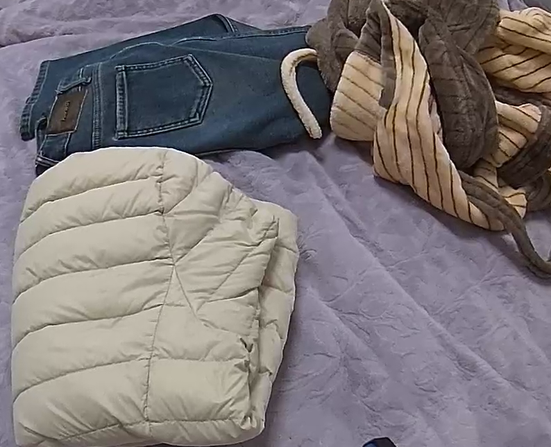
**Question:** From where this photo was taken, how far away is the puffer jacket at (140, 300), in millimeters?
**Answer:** 311 mm

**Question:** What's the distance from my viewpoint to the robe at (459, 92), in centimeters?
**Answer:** 46 cm

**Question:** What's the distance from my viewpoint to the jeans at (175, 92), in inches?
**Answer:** 22 in

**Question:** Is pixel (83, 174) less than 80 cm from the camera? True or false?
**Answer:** True

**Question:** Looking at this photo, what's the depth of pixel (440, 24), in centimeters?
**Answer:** 47 cm

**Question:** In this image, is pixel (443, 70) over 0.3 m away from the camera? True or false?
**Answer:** True

